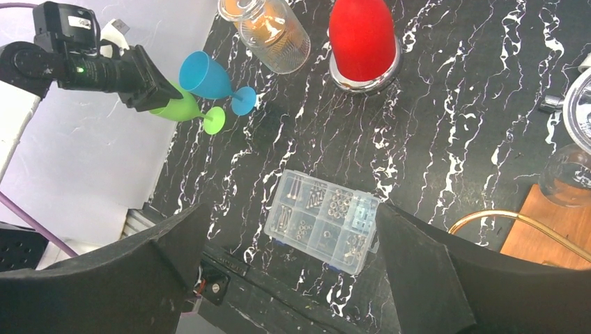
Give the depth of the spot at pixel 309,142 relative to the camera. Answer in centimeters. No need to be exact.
The camera sees the spot at pixel 309,142 at a depth of 63 centimeters.

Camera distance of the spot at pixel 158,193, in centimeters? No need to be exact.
From the lens, the spot at pixel 158,193 is about 84 centimeters away.

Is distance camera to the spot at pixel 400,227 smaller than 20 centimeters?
yes

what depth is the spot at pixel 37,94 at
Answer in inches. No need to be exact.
Measured from the camera, the spot at pixel 37,94 is 16 inches away.

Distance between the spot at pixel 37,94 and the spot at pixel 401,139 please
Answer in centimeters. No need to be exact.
The actual distance between the spot at pixel 37,94 and the spot at pixel 401,139 is close to 56 centimeters.

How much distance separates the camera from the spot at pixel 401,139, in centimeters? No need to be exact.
The camera is separated from the spot at pixel 401,139 by 54 centimeters.

